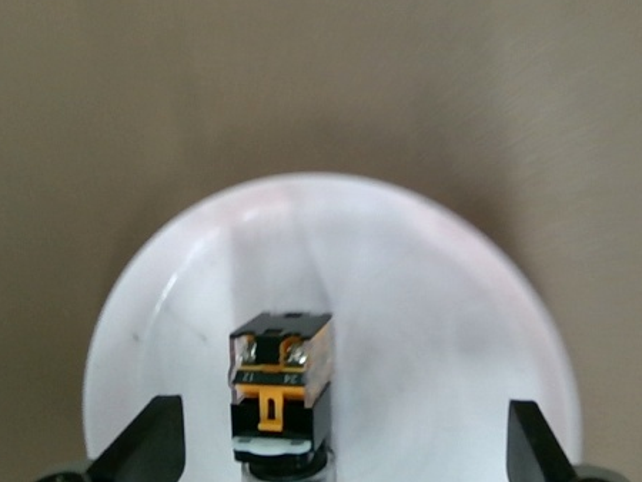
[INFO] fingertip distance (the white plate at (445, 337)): 5.2 cm.
